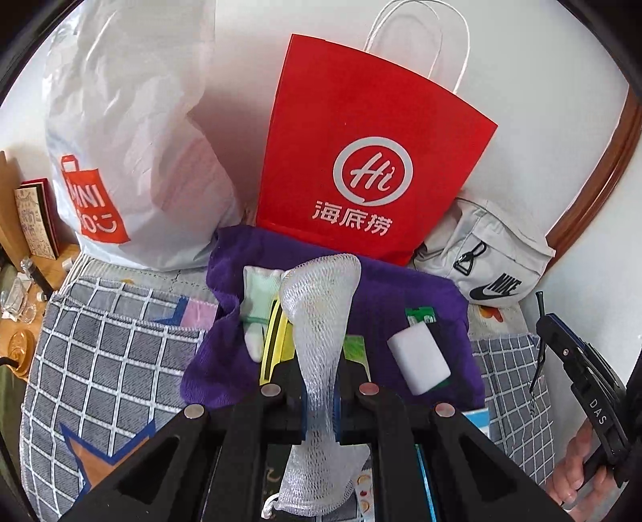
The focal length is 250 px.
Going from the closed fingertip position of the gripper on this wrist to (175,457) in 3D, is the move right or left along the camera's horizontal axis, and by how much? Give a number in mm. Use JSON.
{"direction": "left", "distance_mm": 35}

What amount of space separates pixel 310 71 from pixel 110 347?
1.114 ft

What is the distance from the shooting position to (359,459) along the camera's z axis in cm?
9.6

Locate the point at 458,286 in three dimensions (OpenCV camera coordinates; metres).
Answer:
(0.235, 0.012, 0.364)

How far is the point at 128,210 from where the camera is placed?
0.516ft

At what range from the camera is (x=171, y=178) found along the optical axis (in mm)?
163

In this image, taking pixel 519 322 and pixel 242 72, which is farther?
pixel 519 322

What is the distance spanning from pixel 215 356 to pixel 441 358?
25.4cm

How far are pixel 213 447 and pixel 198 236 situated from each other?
231 mm

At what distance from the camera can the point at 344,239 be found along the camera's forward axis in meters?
0.313

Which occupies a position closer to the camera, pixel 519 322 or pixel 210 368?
pixel 210 368

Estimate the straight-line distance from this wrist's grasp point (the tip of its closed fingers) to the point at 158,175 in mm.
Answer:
167

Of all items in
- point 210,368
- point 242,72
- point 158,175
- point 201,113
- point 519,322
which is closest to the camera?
point 158,175

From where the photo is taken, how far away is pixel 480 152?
0.667ft

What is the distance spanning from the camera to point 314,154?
222 mm

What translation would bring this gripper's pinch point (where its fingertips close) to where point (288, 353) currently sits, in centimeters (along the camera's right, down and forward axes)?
(-2.7, 3.5, 9.2)

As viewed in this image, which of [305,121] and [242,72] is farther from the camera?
[242,72]

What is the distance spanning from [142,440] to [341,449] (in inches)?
8.15

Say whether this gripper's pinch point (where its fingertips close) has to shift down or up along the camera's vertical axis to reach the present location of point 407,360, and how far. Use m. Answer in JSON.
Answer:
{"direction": "down", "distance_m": 0.061}

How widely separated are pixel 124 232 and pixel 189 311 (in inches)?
4.58

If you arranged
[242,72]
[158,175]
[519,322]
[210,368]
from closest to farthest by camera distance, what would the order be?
1. [158,175]
2. [210,368]
3. [242,72]
4. [519,322]

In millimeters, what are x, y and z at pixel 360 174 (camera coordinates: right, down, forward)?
(45, -108, 239)

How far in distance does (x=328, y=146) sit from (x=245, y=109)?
15.5cm

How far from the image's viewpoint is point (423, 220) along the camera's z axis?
28.4 centimetres

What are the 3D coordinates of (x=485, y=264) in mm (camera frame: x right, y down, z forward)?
(272, -24, 332)

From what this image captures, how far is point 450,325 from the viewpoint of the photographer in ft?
1.081

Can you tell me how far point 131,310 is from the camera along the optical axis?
225 millimetres
